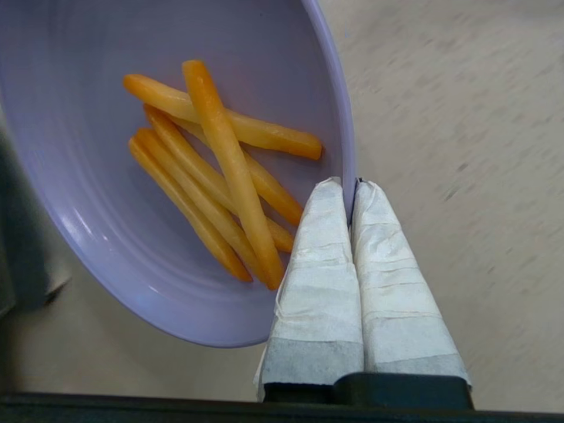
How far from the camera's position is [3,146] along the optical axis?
286 mm

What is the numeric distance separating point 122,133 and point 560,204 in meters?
0.240

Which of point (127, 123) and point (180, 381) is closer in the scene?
point (127, 123)

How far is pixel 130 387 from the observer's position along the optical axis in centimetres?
34.0

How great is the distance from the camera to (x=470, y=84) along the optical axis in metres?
0.184

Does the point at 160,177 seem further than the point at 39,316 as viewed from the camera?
No

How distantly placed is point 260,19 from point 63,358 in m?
0.338

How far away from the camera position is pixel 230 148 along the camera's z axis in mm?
168

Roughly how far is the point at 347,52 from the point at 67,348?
13.03 inches

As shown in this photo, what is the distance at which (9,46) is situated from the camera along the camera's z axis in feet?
0.632

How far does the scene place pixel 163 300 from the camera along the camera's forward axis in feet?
0.706

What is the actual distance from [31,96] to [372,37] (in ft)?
0.588

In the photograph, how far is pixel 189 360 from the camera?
308mm

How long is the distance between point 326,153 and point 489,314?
15.3 centimetres

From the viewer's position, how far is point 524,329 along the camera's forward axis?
0.725 ft

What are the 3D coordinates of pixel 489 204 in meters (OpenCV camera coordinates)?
(0.114, -0.004, 0.202)

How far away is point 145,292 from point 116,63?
12.3 centimetres

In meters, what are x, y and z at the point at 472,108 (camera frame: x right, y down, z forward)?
(0.097, -0.052, 0.188)

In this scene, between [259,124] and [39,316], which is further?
[39,316]

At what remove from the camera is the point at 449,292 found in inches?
8.98

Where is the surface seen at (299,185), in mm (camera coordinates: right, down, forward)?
(9, -12, 179)
